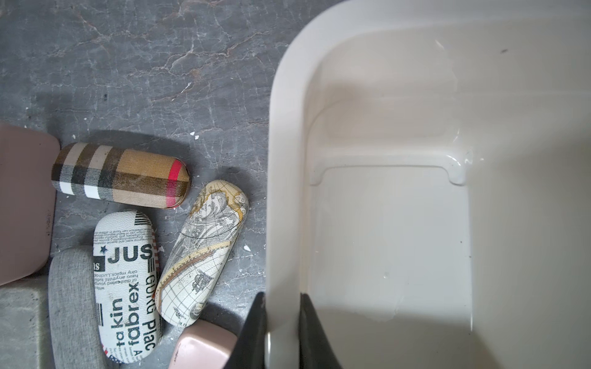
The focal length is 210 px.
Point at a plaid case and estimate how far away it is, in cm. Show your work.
Location: (118, 174)
Edge pixels: (53, 165), (190, 185)
Size in pixels = sqrt((190 - 53)^2 + (185 - 165)^2) = 138 px
True size ≈ 15.7 cm
Distance = focal length * true size / size in pixels = 210 * 15.7 / 138 = 23.9 cm
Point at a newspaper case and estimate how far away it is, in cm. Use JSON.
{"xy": [125, 287], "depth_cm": 22.6}
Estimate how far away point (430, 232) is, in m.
0.212
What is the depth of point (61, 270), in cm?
23.2
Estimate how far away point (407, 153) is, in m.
0.212
